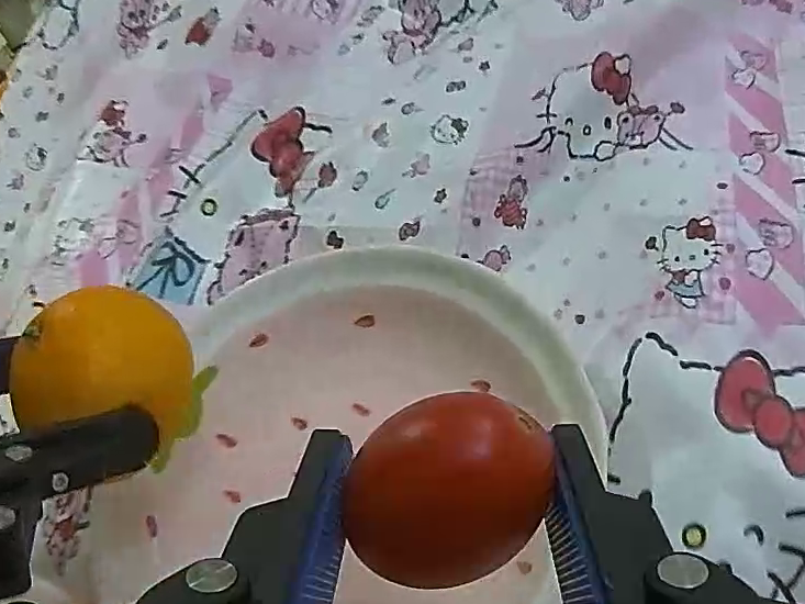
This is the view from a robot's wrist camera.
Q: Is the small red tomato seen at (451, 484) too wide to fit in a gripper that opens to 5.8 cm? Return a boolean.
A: False
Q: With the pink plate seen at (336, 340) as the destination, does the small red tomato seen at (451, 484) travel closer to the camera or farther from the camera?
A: Farther.
